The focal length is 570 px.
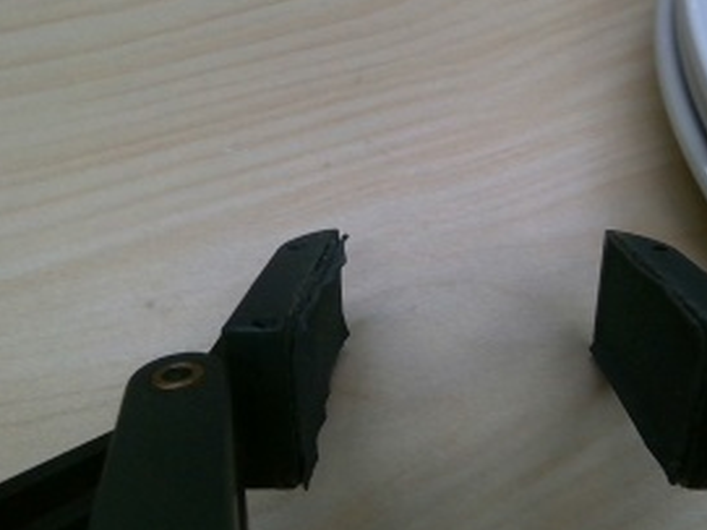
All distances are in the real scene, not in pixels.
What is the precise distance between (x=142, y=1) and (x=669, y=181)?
5.89 inches

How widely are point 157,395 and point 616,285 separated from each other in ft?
0.21

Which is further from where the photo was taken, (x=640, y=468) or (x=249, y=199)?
(x=249, y=199)

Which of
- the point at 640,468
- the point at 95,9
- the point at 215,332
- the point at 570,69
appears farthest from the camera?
the point at 95,9

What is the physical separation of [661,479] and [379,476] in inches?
1.98

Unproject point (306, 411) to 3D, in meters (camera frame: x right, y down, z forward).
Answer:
(-0.006, 0.019, 0.076)

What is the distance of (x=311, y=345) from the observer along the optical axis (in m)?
0.08

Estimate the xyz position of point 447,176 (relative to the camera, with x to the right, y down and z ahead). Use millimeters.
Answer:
(22, -21, 129)

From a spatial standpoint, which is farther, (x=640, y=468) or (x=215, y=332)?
(x=215, y=332)

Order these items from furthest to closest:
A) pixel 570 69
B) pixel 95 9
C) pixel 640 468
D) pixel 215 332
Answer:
pixel 95 9, pixel 570 69, pixel 215 332, pixel 640 468

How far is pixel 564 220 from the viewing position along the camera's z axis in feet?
0.40

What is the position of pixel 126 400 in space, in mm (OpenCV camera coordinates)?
(-24, 15, 65)

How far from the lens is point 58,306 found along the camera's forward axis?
0.12 metres

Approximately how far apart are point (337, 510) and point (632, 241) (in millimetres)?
67

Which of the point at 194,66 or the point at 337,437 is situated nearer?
the point at 337,437

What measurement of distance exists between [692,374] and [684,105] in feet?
0.23

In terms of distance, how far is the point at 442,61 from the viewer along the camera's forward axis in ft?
0.48

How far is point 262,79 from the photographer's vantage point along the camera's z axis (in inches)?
5.82

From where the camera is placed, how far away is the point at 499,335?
4.36 inches

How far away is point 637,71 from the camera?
0.14m

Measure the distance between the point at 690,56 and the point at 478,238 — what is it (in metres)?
0.06

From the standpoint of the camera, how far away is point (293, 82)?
14.6cm

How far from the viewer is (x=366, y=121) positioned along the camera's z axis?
13.9 centimetres
